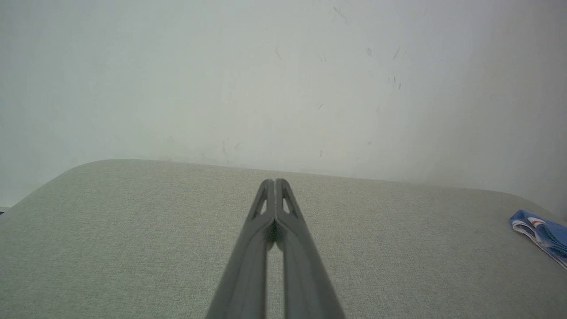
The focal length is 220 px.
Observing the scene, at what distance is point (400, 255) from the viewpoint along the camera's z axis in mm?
282

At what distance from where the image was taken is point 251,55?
1.571ft

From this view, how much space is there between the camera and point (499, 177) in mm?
654

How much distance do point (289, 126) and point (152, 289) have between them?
0.45 meters

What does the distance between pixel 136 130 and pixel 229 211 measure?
42.6 centimetres

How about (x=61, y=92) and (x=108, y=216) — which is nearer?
(x=108, y=216)

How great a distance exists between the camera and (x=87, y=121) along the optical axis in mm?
551

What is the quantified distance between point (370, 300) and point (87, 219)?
1.216ft

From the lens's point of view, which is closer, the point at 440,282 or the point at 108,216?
the point at 440,282

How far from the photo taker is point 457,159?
61.8 centimetres

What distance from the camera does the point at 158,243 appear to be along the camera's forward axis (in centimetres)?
25.8

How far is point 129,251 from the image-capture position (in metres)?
0.24

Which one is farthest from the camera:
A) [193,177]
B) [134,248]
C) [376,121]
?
[376,121]

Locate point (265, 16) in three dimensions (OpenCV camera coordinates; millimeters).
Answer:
(-37, -319, 442)

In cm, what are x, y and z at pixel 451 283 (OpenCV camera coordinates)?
(20.5, 13.9, 25.4)

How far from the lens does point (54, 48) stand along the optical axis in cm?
46.2

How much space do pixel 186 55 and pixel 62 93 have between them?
344mm

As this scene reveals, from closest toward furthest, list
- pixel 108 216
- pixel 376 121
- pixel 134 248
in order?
pixel 134 248 → pixel 108 216 → pixel 376 121

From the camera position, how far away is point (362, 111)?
0.55 m

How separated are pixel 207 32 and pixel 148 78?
0.593 feet

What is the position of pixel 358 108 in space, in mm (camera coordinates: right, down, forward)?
(188, -154, 542)

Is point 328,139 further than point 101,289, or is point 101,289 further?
point 328,139

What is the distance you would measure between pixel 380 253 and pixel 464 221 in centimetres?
21.7
